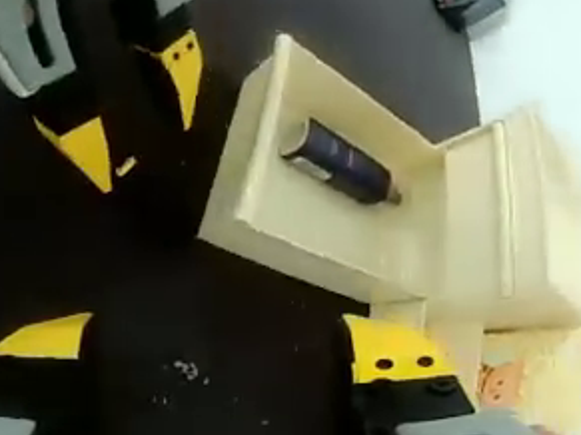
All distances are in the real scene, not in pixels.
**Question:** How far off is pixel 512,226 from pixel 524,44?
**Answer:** Around 42.2 cm.

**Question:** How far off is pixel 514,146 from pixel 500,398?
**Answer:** Around 20.6 cm.

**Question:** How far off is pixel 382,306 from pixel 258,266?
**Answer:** Around 11.1 cm.

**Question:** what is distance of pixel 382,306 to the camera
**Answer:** 32.1 cm or so.

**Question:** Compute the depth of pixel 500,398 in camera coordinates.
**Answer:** Its depth is about 30.6 cm.

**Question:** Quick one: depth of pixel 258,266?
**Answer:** Close to 27.1 cm.

